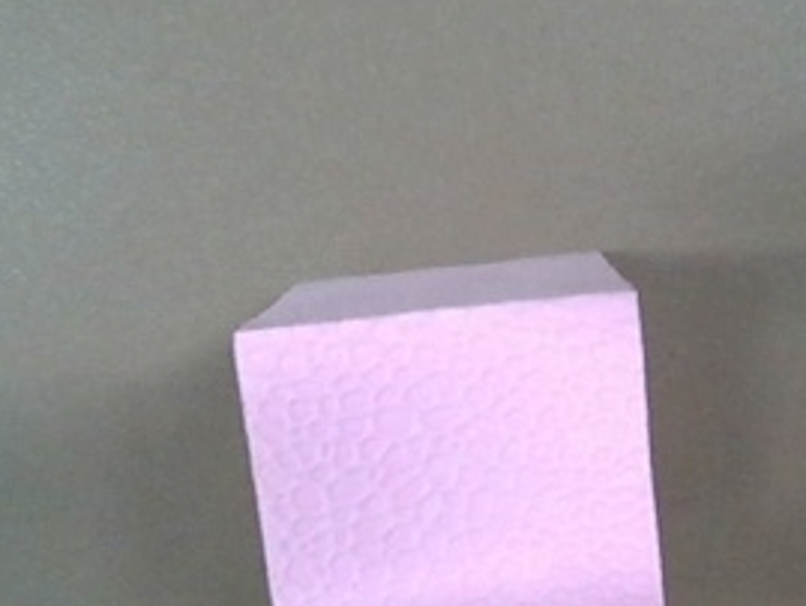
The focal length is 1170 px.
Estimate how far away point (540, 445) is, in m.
0.170
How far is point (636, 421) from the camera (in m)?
0.170
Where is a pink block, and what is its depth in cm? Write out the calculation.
Location: (444, 418)
Endpoints: (258, 500), (649, 459)
Span in the image = sqrt((649 - 258)^2 + (500 - 459)^2) = 393 px
Actual span: about 5.7 cm
Distance = focal length * actual span / span in the image = 1170 * 5.7 / 393 = 17.0 cm
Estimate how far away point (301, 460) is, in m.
0.169
